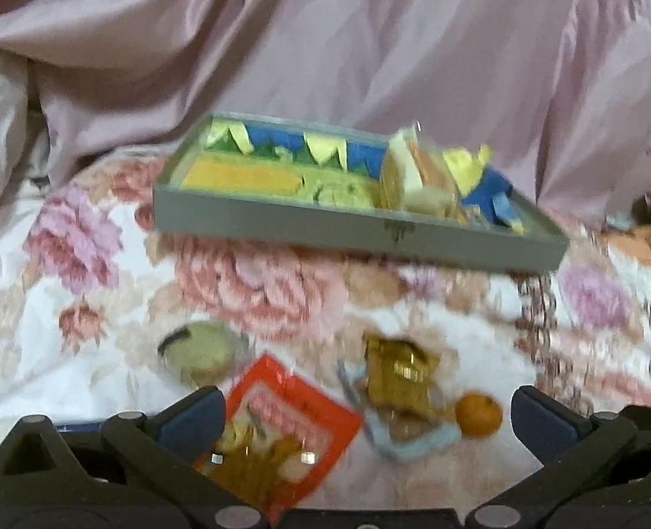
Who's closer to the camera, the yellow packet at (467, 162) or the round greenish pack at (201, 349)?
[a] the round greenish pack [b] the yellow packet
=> a
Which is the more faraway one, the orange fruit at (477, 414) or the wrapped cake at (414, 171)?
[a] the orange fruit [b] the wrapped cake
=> b
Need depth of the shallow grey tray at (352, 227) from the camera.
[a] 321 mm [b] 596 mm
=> a
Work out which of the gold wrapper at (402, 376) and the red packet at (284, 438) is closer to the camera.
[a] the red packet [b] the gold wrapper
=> a
